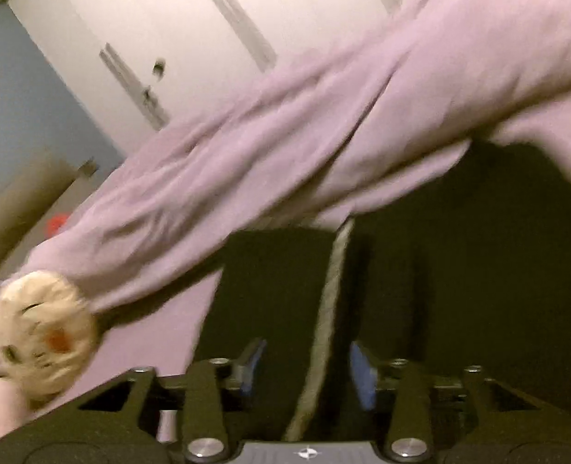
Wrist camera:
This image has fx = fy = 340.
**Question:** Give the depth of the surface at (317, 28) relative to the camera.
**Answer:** Maybe 1.706 m.

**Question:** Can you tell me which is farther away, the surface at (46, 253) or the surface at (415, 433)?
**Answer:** That would be the surface at (46, 253).

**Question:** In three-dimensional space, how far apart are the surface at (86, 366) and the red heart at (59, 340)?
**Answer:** About 0.081 m apart.

